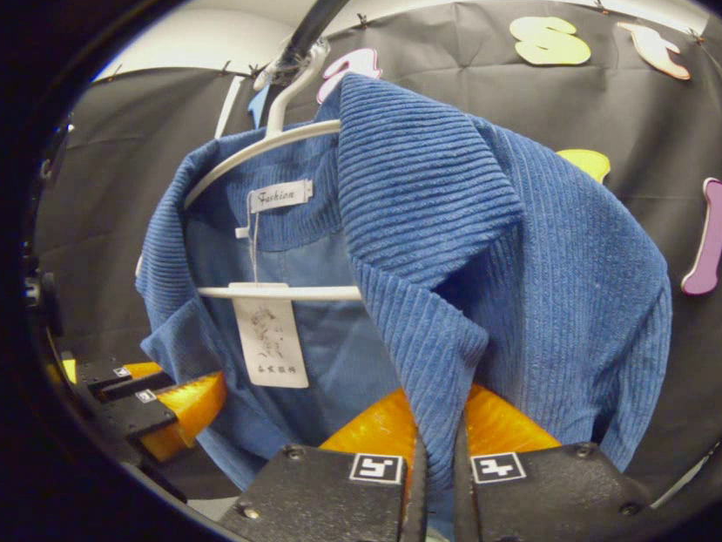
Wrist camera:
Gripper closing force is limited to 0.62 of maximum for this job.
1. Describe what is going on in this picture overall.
A blue ribbed garment with a wide collar hangs on a white hanger, with a paper tag dangling inside it. Black and orange gripper fingers are at the bottom, around the garment's front edge, and another gripper is at the left. Behind is a dark cloth backdrop decorated with colourful cut-out shapes.
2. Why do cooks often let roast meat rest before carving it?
Resting helps the meat hold on to more of its juices when it is cut.
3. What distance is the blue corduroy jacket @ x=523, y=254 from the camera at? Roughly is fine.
3 inches
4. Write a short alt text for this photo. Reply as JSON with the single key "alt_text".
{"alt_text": "Blue ribbed jacket on a white hanger with robot gripper fingers at its front edge"}
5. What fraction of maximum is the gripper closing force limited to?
0.62 of maximum
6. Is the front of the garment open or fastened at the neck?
It is open at the neck.
